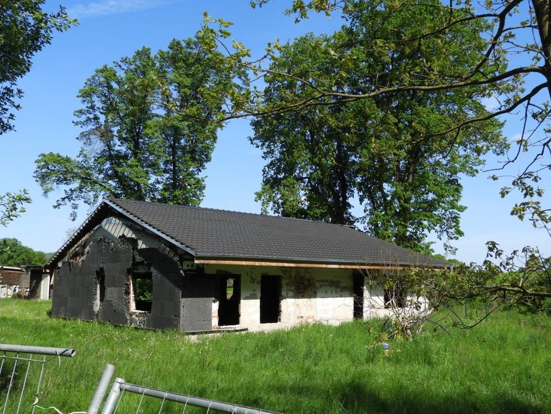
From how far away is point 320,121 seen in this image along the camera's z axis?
22.1 feet

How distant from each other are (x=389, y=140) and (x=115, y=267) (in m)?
13.0

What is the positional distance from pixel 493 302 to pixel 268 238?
13.9m

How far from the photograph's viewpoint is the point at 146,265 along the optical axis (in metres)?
16.2

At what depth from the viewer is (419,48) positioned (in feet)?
20.5

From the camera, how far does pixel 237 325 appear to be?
1564 cm

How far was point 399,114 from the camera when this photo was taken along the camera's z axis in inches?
1159

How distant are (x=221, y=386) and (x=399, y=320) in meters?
6.63

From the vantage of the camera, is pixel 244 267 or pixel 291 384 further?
pixel 244 267

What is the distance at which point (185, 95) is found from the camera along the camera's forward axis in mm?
32625

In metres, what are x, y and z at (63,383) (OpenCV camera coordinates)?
(-3.17, 2.64, 7.01)

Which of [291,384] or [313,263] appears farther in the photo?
[313,263]

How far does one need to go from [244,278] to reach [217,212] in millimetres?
5931

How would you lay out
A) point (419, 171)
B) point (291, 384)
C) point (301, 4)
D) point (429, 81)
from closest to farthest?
point (301, 4) → point (429, 81) → point (291, 384) → point (419, 171)

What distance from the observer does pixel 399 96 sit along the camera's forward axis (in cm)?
2939

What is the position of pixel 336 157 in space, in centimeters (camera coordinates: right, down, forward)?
(426, -346, 3272)

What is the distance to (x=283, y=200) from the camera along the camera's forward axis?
3231cm

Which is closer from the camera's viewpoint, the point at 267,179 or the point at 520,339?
the point at 520,339

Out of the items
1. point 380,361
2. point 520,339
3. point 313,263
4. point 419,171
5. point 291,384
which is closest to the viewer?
point 291,384

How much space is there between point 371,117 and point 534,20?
21.4m

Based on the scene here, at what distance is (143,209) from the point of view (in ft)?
58.7

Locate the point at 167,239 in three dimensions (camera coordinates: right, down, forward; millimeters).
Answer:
(-3356, 1011, 14641)

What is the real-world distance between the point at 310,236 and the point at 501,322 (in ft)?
27.6
